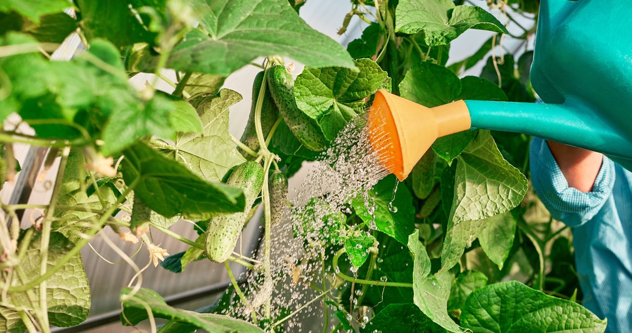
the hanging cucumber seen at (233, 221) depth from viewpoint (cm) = 65
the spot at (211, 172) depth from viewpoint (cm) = 75
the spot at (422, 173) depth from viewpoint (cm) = 89
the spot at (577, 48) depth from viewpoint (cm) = 61
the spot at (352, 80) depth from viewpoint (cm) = 72
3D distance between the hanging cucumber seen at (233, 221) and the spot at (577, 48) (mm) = 404
